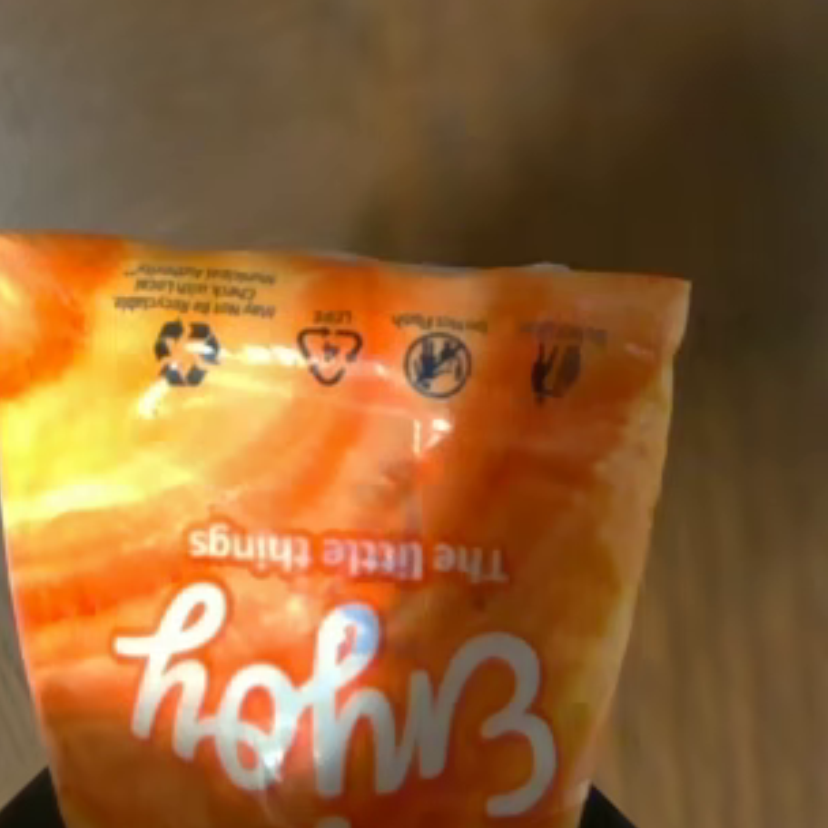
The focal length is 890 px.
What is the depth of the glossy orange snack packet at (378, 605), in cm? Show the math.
Actual size ≈ 4.5 cm
Edge pixels: (12, 580), (626, 622)
Size in pixels = √((626 − 12)² + (622 − 580)²) = 615 px
Depth = focal length × actual size / size in pixels = 890 × 4.5 / 615 = 6.5 cm
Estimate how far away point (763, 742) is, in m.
0.217
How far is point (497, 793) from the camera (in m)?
0.062
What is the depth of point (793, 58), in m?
0.175
